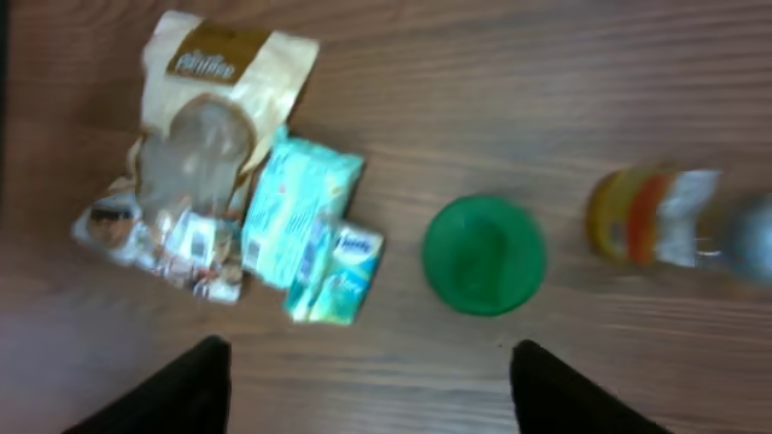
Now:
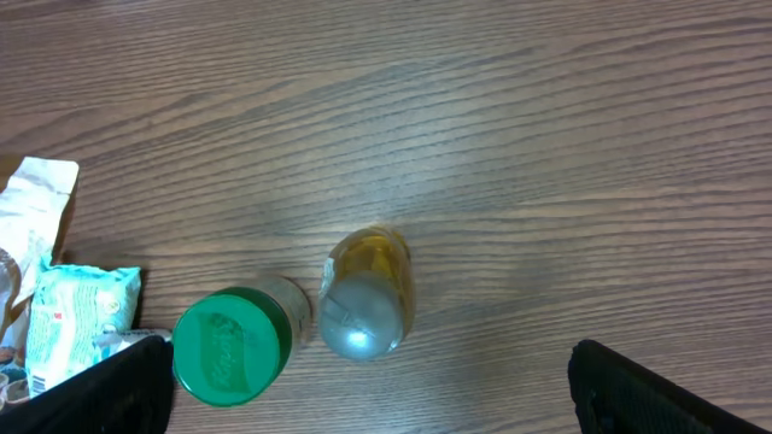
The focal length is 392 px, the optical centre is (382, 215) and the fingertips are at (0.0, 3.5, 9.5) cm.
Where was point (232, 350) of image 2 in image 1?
[489, 259]
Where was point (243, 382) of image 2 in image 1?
[492, 294]
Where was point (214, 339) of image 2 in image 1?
[471, 243]
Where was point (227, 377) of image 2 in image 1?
[476, 286]
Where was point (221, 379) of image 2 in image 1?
[470, 286]
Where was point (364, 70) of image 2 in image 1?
out of view
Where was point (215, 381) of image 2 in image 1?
[464, 287]
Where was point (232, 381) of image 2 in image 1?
[481, 291]
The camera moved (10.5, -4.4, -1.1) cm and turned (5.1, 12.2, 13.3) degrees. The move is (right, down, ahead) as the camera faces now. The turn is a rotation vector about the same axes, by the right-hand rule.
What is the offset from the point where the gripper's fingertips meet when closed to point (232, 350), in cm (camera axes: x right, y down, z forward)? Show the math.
Match in image 1: (489, 259)
Lens distortion: small
Corrected for the turn = (489, 259) rotated by (-5.1, -12.2, -13.3) degrees = (415, 277)
Parallax in x = 415 − 232 = 183 px
Pixels from centre = 415 − 382 = 33 px
Depth = (focal length × move right − pixels from centre × move ahead) ÷ parallax = (392 × 10.5 − 33 × (-1.1)) ÷ 183 = (4116 − (-36.3)) ÷ 183 = 4152.3 ÷ 183 = 22.7 cm
Right of the camera = (x − centre x) × depth ÷ focal length = (232 − 382) × 22.7 ÷ 392 = -8.7 cm
Down from the camera = (y − centre y) × depth ÷ focal length = (350 − 215) × 22.7 ÷ 392 = 7.8 cm
Offset = (right, down, depth) − fingertips = (-8.7, 7.8, 22.7) − (0.0, 3.5, 9.5) = (-8.7, 4.3, 13.2) cm
Would the fingertips close on that exact spot? no
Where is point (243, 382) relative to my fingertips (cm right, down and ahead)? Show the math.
Match in image 1: (492, 294)
Lens distortion: small
Corrected for the turn = (492, 294) rotated by (-5.1, -12.2, -13.3) degrees = (426, 309)
Parallax in x = 426 − 243 = 183 px
Pixels from centre = 426 − 382 = 44 px
Depth = (focal length × move right − pixels from centre × move ahead) ÷ parallax = (392 × 10.5 − 44 × (-1.1)) ÷ 183 = (4116 − (-48.4)) ÷ 183 = 4164.4 ÷ 183 = 22.8 cm
Right of the camera = (x − centre x) × depth ÷ focal length = (243 − 382) × 22.8 ÷ 392 = -8.1 cm
Down from the camera = (y − centre y) × depth ÷ focal length = (382 − 215) × 22.8 ÷ 392 = 9.7 cm
Offset = (right, down, depth) − fingertips = (-8.1, 9.7, 22.8) − (0.0, 3.5, 9.5) = (-8.1, 6.2, 13.3) cm
Would the fingertips close on that exact spot? no
